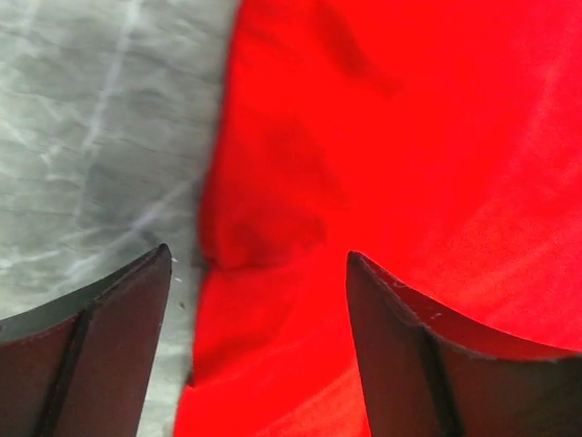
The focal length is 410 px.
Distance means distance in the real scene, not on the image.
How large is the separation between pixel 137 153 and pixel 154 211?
0.076ft

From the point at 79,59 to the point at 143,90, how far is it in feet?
0.06

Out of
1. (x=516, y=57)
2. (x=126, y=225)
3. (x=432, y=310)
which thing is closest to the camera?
(x=432, y=310)

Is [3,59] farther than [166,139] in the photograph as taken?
No

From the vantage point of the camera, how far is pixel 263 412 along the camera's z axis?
0.797 feet

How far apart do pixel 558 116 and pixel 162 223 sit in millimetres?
199

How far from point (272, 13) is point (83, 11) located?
0.05m

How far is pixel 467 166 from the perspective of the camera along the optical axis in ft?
0.66

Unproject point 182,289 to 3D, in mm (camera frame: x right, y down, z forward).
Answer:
(-46, 30, 170)

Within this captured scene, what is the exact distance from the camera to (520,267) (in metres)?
0.28

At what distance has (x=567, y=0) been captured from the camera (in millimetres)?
169

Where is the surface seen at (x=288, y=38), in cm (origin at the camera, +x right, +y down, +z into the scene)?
(-0.1, -5.7, 12.8)

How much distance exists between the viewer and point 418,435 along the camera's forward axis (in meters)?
0.08

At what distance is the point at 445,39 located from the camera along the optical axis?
15.4 cm

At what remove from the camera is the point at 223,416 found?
0.752 ft

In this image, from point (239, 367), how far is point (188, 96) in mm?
144

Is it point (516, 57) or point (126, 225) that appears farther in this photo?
point (516, 57)

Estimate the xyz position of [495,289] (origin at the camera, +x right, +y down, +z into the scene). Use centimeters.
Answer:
(13.8, 4.8, 28.1)

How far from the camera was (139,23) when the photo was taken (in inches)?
4.33

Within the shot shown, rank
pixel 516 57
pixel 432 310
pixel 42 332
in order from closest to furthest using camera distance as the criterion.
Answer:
pixel 42 332, pixel 432 310, pixel 516 57

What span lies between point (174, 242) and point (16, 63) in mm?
78

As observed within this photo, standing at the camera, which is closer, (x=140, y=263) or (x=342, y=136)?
(x=140, y=263)

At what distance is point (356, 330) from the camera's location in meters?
0.13
